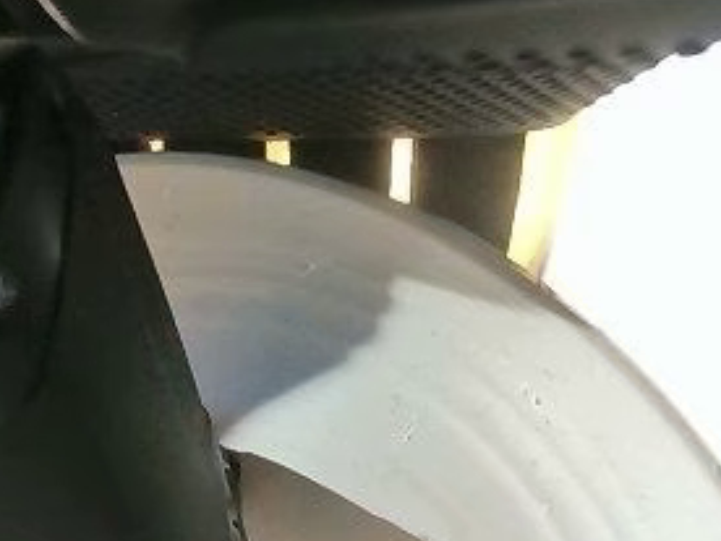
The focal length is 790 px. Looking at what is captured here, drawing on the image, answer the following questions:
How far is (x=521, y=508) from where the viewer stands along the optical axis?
12.8 cm

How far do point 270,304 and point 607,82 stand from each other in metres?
0.066

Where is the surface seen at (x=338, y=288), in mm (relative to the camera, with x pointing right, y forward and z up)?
(-3, 125, -3)

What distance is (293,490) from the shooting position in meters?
0.134

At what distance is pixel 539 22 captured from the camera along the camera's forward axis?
64 mm

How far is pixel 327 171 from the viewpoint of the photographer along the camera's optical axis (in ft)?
0.394

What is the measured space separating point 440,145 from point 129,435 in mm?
78

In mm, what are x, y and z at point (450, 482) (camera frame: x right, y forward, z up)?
(15, 129, -35)

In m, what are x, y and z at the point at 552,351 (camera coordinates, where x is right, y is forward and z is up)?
(0.028, 0.120, -0.012)

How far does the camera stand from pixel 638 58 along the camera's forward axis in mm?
72

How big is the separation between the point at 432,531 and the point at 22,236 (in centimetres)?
10.0

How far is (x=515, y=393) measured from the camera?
12.4cm

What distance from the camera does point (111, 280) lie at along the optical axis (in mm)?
57

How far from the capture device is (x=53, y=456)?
5.6 cm

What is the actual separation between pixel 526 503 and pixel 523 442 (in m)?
0.011

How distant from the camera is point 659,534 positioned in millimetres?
119
